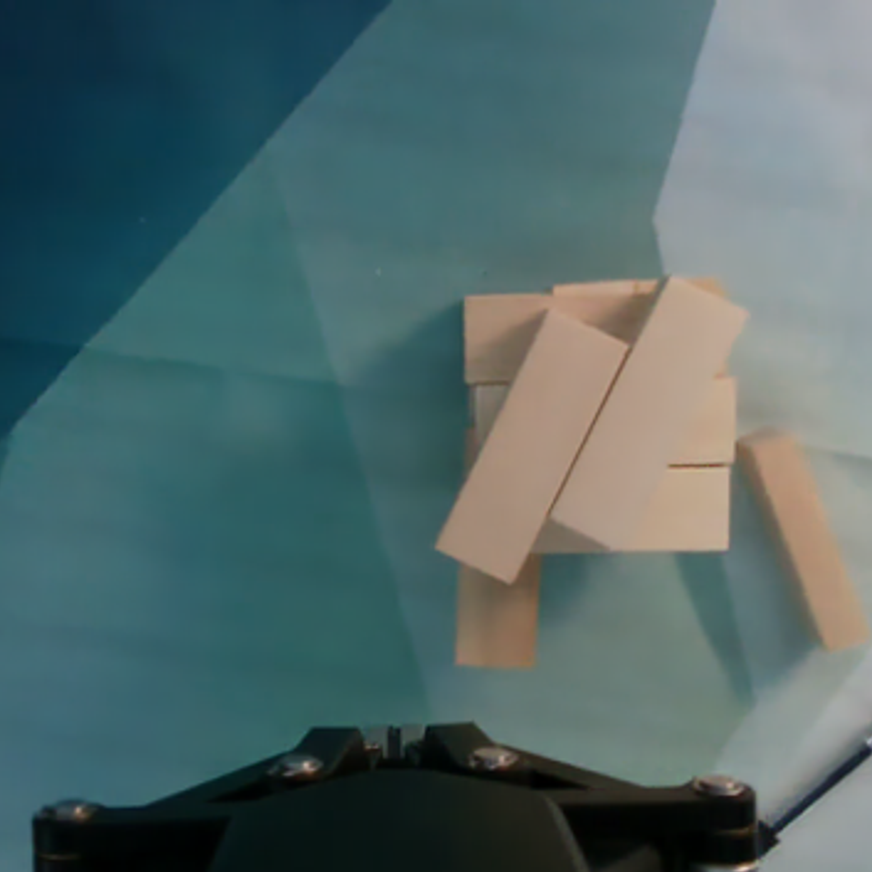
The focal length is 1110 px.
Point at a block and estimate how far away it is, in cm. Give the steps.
Pixel: (779, 477)
Endpoints: (761, 433), (850, 645)
Span in pixels = √((850 - 761)² + (645 - 433)²) = 230 px
Actual span ≈ 7.8 cm
Depth = focal length · actual span / span in pixels = 1110 · 7.8 / 230 = 37.6 cm
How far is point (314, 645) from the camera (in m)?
0.411
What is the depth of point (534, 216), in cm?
39.1
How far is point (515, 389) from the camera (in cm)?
31.2
